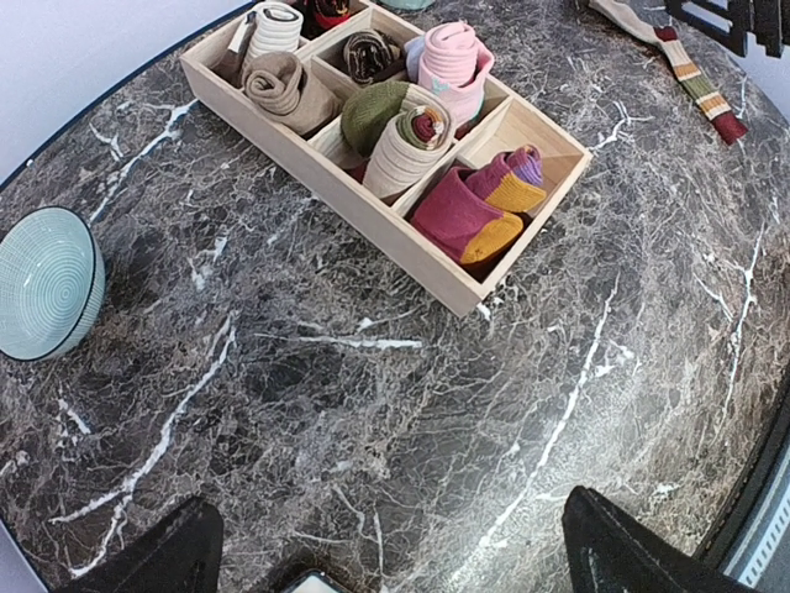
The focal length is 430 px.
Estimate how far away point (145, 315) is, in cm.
28.3
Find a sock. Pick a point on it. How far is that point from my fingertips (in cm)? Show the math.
Where the fingertips would meet: at (395, 523), depth ≈ 9.2 cm
Sock: at (473, 231), depth ≈ 27.0 cm
Ahead = object depth - fingertip depth = 27.0 - 9.2 = 17.8 cm
Right of the fingertips ≈ 5.5 cm
Down from the fingertips ≈ -9.7 cm
Straight-line distance = √(ahead² + right² + down²) = √(17.8² + 5.5² + (-9.7)²) = 21.0 cm
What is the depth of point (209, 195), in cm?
31.3
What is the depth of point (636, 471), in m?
0.282
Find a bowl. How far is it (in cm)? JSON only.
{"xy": [51, 256], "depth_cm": 25.2}
